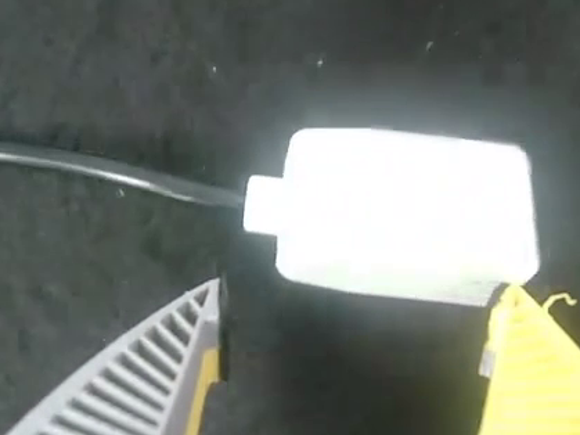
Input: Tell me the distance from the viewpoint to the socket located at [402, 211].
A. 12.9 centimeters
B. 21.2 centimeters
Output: A
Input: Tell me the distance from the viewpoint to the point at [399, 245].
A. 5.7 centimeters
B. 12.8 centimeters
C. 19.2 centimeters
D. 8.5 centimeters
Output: B
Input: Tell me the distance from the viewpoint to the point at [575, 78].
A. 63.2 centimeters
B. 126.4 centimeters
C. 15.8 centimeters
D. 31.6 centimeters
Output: C
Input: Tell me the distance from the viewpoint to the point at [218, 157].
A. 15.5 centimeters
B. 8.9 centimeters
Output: A
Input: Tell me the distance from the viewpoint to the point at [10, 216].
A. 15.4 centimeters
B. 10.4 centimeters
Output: A
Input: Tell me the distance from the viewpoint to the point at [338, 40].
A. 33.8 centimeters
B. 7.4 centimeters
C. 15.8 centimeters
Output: C
